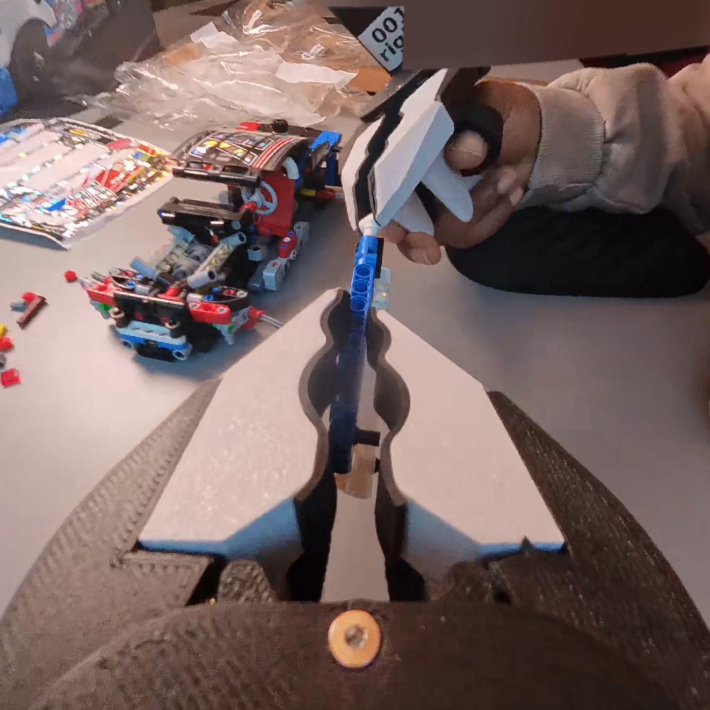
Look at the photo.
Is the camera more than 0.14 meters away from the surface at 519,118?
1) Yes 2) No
1)
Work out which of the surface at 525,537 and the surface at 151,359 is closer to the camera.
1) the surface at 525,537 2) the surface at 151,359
1)
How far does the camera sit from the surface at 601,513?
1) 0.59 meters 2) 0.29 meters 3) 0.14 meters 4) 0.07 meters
4)
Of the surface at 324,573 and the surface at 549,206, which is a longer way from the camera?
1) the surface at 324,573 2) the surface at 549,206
2)
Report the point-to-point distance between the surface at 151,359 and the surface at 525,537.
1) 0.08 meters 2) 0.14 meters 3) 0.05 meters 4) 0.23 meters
4)
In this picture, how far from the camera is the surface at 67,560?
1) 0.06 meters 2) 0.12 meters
1)
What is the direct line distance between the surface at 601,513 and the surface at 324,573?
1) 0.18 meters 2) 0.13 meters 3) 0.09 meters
2)
